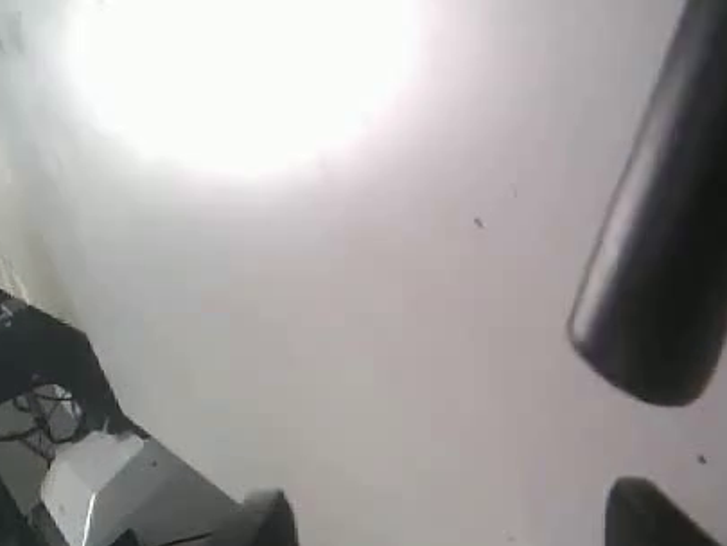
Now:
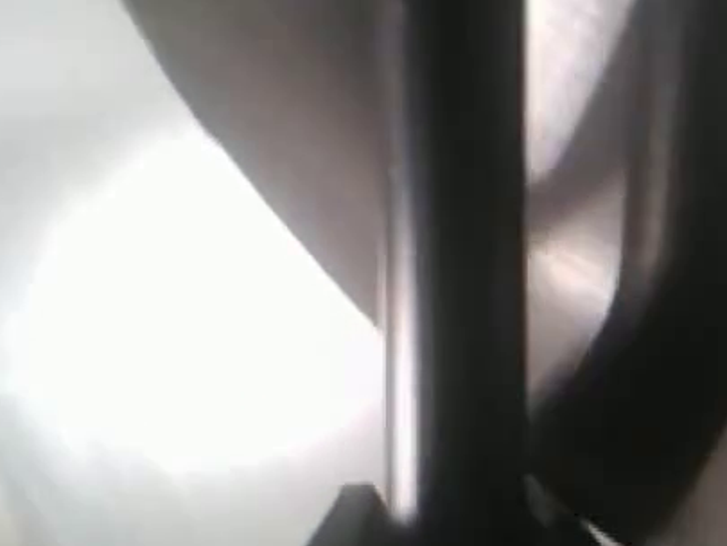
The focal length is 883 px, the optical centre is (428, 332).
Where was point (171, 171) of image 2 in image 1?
out of view
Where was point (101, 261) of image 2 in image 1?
out of view
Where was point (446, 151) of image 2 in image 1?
out of view
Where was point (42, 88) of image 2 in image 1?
out of view
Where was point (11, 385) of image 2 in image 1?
[49, 27]
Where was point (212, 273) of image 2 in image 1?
out of view
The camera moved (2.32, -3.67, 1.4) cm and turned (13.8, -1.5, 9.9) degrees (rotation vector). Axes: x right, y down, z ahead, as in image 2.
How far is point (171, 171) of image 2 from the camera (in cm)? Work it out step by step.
In image 1: out of view, so can't triangulate
Depth ≈ 18.8 cm
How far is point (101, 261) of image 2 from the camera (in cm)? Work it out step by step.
In image 1: out of view, so can't triangulate
Depth ≈ 25.3 cm
